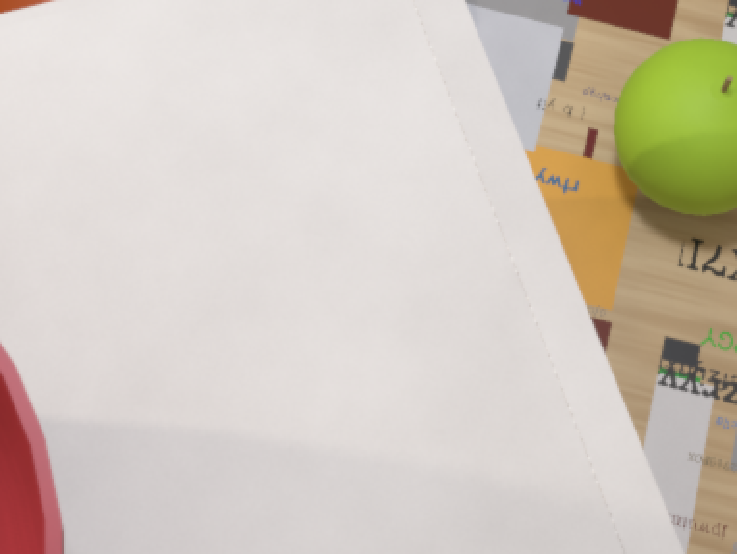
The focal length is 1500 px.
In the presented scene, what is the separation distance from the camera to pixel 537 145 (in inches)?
25.51

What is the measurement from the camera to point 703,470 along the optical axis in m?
0.602

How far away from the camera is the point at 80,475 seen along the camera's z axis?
1.224ft

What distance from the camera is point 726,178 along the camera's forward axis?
588 millimetres

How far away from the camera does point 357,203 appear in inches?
15.74

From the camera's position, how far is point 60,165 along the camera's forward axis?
40.0 cm

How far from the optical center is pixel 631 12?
67.2cm

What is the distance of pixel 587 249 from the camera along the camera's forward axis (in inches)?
24.90

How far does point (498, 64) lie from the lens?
0.660 m
